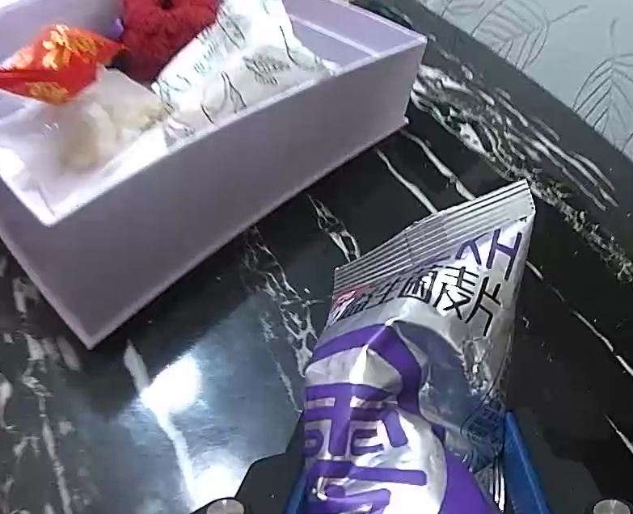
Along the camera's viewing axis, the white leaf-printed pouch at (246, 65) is 19.6 cm out.
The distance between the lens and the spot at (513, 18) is 47.5 cm.
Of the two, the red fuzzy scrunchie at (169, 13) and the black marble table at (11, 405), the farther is the red fuzzy scrunchie.
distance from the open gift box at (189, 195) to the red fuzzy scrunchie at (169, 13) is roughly 16.0 cm
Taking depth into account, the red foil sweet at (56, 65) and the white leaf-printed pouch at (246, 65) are 8.9 cm apart.
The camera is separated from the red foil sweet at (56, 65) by 19.0 cm.
